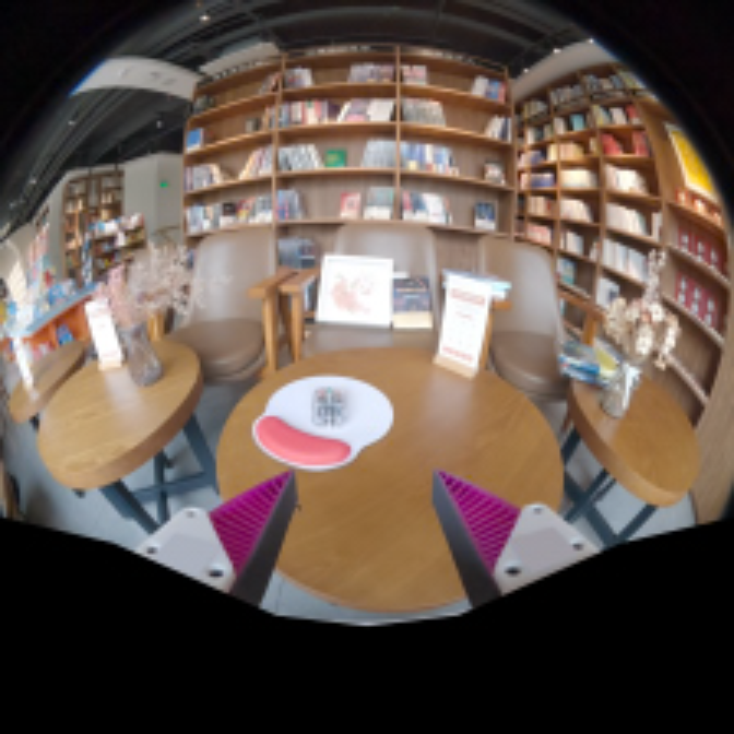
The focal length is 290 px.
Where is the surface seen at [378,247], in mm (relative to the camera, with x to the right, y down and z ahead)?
(49, -522, 1189)

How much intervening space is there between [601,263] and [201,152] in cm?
358.9

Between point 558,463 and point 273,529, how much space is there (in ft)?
1.597

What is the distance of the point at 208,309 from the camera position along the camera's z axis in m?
1.202

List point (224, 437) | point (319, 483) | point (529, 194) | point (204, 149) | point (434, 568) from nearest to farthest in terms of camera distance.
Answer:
point (434, 568)
point (319, 483)
point (224, 437)
point (204, 149)
point (529, 194)

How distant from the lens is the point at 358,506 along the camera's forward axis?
0.350 meters

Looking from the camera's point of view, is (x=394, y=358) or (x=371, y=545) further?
(x=394, y=358)

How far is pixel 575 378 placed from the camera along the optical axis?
0.644 metres

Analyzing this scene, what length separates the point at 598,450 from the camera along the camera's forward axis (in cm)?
44.5

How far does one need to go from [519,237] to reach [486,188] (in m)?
1.944

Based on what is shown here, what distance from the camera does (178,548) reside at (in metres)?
0.065

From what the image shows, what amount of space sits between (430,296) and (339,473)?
915 millimetres

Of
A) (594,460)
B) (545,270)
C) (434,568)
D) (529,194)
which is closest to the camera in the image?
(434,568)

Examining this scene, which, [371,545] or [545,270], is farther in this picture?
[545,270]

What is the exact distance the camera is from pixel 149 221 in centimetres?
417.5

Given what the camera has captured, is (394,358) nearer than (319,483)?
No

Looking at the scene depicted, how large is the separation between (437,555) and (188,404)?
550mm

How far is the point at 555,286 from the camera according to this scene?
116.7cm

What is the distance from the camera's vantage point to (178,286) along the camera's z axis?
50.1 centimetres

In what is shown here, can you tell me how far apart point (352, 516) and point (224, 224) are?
237.0 cm

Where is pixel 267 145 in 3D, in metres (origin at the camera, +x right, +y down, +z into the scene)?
(-0.830, -1.822, 1.723)

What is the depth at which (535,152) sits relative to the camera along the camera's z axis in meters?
2.369

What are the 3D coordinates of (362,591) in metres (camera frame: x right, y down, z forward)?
(-0.006, 0.250, 0.243)
